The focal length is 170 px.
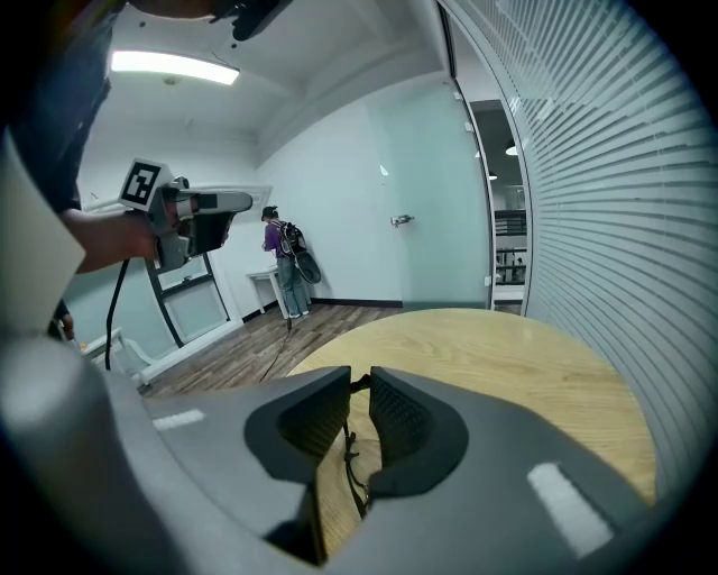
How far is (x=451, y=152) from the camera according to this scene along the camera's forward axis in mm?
1110

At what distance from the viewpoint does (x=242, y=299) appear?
2.515 metres

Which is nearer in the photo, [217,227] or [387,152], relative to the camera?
[217,227]

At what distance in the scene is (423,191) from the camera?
1.368 m

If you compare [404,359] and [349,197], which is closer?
[404,359]

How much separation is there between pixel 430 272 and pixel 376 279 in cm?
62.7

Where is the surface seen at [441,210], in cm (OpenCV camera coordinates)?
(73.2, -69.3, 135.9)

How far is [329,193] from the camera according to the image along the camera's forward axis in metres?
1.873

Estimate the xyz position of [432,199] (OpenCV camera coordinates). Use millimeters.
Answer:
(655, -797, 1358)

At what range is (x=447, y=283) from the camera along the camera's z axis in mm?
1572

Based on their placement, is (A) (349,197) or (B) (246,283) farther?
(B) (246,283)

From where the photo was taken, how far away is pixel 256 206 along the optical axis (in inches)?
101.04

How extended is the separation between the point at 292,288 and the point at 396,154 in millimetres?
1993

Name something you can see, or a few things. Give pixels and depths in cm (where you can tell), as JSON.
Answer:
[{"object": "counter", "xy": [506, 349], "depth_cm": 23.4}, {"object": "glasses", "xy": [351, 454]}, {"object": "backpack", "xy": [296, 239], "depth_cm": 208.9}]

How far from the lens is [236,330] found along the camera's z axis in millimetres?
2282

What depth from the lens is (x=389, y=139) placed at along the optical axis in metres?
1.311

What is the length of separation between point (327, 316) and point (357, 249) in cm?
93.8

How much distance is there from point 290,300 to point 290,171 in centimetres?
183.9
